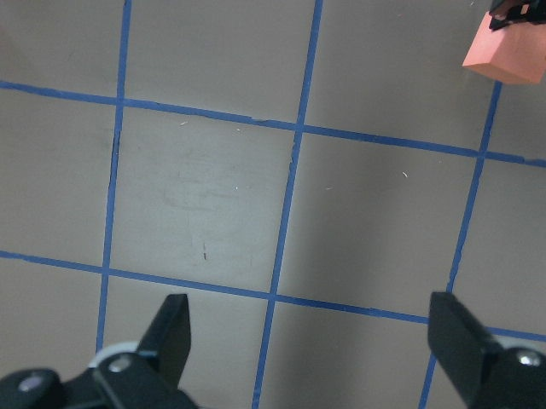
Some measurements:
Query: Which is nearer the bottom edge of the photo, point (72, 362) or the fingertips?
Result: point (72, 362)
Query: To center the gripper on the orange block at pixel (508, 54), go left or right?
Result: right
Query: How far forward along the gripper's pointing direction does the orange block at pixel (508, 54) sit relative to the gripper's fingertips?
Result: 299 mm
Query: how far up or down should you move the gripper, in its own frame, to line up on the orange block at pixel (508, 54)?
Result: 138 mm up
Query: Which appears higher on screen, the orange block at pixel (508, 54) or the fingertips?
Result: the orange block at pixel (508, 54)
